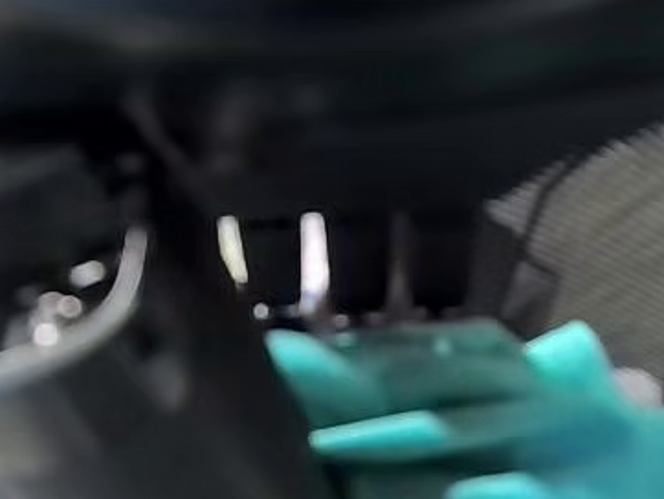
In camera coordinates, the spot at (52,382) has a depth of 4.5 centimeters.
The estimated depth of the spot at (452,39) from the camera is 5.0 centimeters.
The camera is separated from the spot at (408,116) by 5.7 centimeters.
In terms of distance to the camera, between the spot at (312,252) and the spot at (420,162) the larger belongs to the spot at (312,252).
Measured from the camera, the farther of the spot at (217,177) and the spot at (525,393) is the spot at (525,393).
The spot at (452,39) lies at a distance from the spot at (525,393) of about 6.4 centimeters.
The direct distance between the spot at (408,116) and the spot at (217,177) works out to 2.3 centimeters.
